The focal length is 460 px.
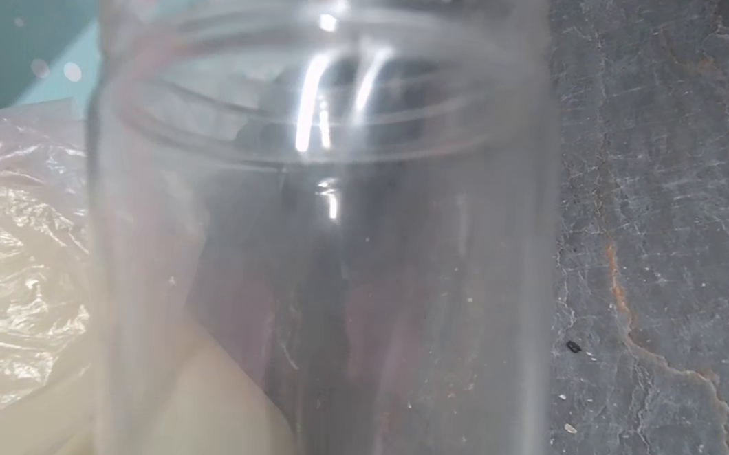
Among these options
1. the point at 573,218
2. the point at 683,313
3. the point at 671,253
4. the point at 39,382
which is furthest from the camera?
the point at 573,218

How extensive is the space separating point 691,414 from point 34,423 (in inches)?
12.27

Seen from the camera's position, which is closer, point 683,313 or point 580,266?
point 683,313

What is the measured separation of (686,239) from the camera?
13.04 inches

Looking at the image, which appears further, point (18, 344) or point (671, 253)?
point (671, 253)

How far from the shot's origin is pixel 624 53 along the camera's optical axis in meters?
0.475

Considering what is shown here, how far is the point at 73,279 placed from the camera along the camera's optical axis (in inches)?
5.84

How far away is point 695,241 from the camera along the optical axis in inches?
12.90

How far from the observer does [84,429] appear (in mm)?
151

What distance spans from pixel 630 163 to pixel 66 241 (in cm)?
39.1

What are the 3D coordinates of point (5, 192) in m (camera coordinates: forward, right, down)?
(0.151, -0.126, -0.012)

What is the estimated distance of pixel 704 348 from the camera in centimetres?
28.2

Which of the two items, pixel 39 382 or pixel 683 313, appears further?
pixel 683 313

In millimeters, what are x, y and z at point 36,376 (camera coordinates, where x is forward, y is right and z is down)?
(131, -103, 44)

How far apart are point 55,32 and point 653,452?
705 millimetres

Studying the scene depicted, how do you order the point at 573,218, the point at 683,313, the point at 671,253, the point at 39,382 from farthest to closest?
the point at 573,218, the point at 671,253, the point at 683,313, the point at 39,382

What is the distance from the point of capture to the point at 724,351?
27.7cm

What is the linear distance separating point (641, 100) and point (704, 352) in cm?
22.4

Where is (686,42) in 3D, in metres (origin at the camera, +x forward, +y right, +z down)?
(0.451, 0.273, -0.145)

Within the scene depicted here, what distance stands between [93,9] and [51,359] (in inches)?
24.04

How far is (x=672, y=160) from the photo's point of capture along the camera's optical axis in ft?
1.237

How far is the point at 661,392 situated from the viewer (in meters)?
0.274

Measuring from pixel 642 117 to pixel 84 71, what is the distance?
622 millimetres
